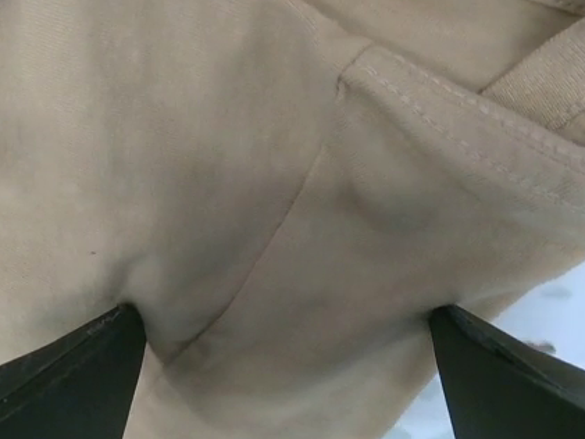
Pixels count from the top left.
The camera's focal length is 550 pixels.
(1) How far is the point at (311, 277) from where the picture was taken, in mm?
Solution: 143 millimetres.
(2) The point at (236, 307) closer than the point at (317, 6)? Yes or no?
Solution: No.
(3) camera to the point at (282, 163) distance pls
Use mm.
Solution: 134 millimetres.
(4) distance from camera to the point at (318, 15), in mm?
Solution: 122 millimetres.
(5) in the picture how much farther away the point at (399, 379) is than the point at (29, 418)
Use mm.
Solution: 76 millimetres.
